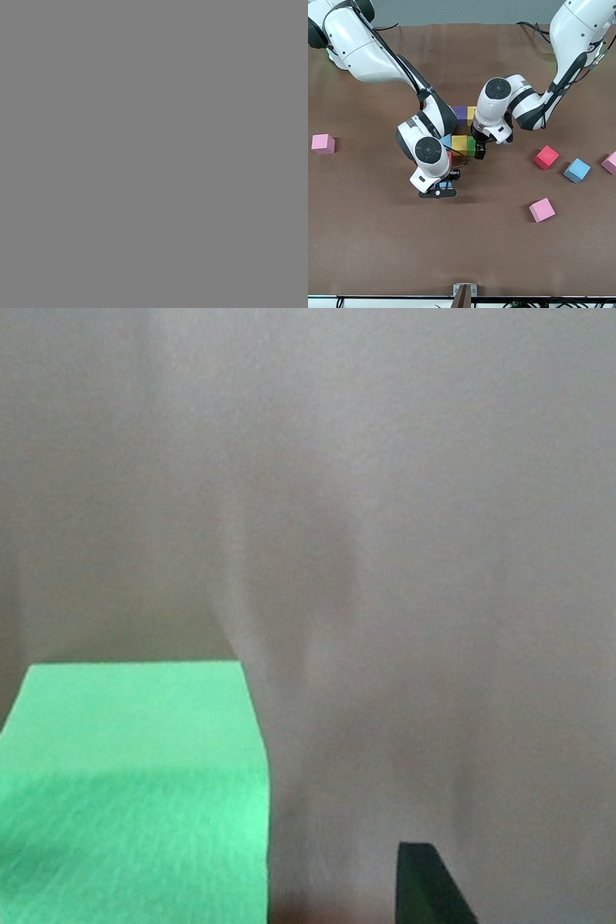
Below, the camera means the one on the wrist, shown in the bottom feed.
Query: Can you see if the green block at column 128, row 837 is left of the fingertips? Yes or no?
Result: Yes
